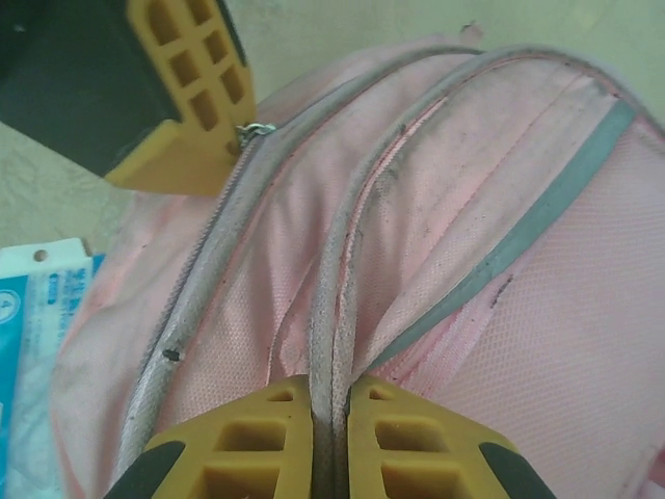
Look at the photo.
Give me the direct distance from the spot at pixel (616, 25) to the spot at pixel (215, 182). In mm, please. -> ~386 millimetres
Give me the direct distance from the spot at pixel (340, 411) to the spot at pixel (44, 460). In mm, please. -> ~218 millimetres
Give me the direct distance from the spot at pixel (171, 85) to the spot at pixel (398, 162). In mm, please. -> ~63 millimetres
Which one is deeper in the image, the spot at pixel (398, 162) or the spot at pixel (44, 460)? -> the spot at pixel (44, 460)
Where along the depth axis is the spot at pixel (616, 25), counting from the camera in mm? -> ~342 millimetres
Depth check: which is nearer the camera, the spot at pixel (215, 182) or the spot at pixel (285, 46)? -> the spot at pixel (215, 182)
So which is further, the spot at pixel (340, 411) or the spot at pixel (171, 85)? -> the spot at pixel (171, 85)
